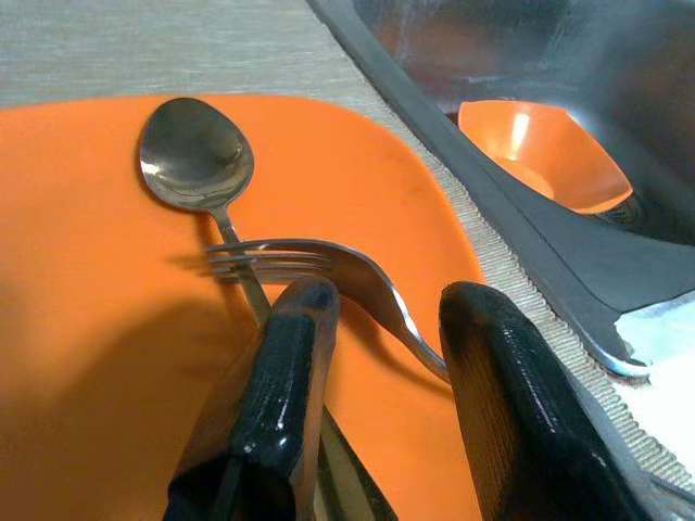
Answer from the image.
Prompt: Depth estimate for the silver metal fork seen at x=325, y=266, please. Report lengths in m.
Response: About 0.149 m

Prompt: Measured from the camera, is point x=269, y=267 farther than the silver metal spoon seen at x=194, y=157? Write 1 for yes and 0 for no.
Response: 0

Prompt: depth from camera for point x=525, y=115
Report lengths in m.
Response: About 0.559 m

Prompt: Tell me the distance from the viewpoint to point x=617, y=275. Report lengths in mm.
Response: About 190 mm

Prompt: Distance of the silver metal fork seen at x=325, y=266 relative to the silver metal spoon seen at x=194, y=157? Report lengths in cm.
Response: About 7.3 cm

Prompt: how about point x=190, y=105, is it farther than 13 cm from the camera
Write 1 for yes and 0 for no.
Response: 1

